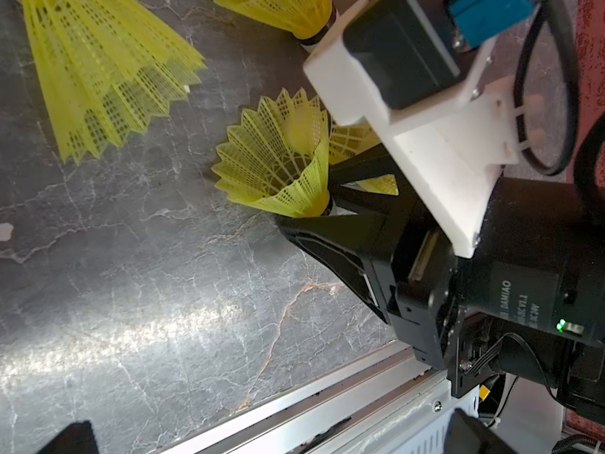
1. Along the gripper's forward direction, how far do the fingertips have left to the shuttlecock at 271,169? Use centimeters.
13.8 cm
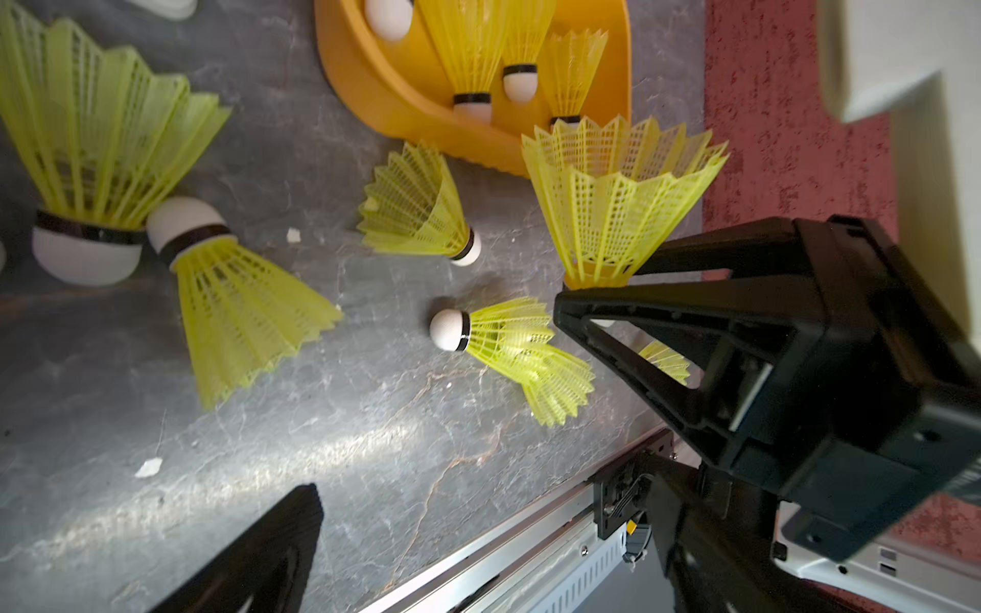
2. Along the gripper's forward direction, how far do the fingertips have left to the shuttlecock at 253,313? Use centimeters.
5.5 cm
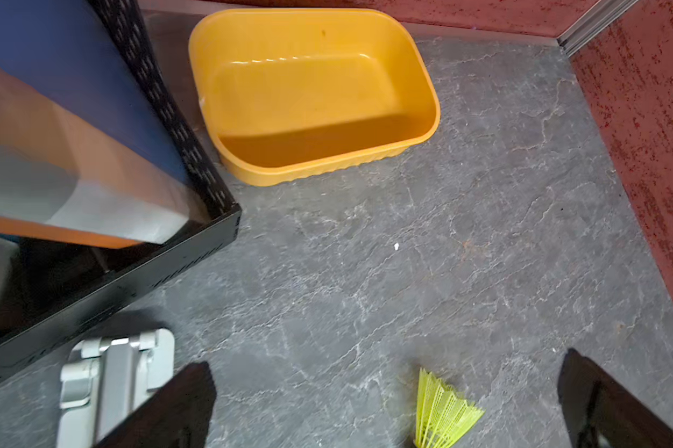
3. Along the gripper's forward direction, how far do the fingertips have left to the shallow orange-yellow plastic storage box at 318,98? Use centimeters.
36.0 cm
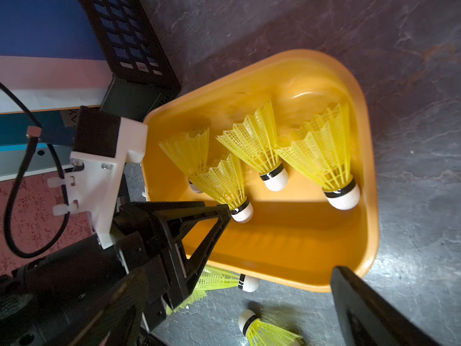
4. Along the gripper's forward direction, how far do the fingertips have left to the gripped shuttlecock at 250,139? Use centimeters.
10.4 cm
